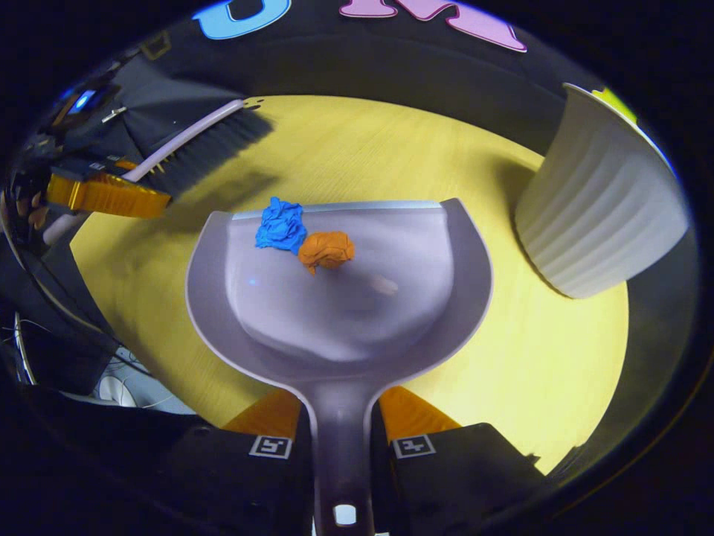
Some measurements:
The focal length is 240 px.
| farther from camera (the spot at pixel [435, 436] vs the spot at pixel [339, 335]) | spot at pixel [339, 335] |
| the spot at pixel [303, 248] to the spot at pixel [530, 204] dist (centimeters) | 22.8 |
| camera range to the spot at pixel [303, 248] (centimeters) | 16.0 |
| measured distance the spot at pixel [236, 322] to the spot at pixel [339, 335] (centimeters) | 6.9 |
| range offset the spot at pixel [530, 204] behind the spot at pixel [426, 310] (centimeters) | 4.2 |
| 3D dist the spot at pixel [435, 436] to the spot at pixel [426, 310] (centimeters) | 9.7 |
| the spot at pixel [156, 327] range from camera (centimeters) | 17.3 |
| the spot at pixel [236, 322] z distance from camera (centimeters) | 13.8 |
